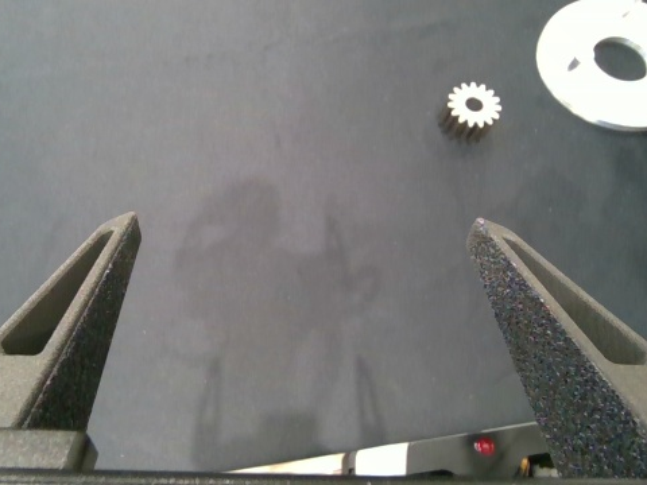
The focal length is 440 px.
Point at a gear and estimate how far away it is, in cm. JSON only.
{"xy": [471, 113], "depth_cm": 35.2}
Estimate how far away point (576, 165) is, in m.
0.363
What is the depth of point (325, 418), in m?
0.305
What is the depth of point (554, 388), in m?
0.087
